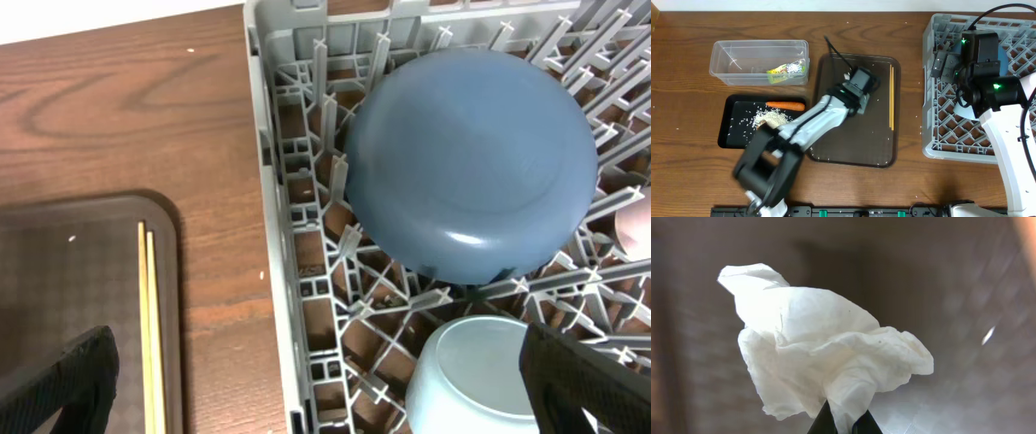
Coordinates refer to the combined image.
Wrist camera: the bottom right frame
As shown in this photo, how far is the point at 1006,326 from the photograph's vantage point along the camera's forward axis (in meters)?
0.147

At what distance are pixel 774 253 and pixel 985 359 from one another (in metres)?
0.173

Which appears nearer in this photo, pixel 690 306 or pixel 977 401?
pixel 977 401

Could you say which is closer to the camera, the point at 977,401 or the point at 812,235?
the point at 977,401

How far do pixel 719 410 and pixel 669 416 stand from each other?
0.041 meters

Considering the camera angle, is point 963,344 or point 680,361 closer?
point 963,344

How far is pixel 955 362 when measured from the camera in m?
0.148

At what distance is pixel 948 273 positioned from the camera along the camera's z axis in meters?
0.154

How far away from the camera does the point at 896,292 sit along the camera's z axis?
6.18 inches

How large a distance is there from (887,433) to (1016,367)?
99 millimetres

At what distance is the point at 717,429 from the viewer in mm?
161

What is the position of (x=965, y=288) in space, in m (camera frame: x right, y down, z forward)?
(0.087, -0.027, 0.152)

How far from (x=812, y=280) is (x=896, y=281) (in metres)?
0.063

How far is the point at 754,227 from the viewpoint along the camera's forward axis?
174 millimetres

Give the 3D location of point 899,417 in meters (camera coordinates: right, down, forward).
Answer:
(0.039, 0.064, 0.149)

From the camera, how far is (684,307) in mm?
174

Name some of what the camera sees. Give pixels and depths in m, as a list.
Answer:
- crumpled white tissue [823,356]: 0.090 m

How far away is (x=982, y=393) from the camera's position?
0.474ft
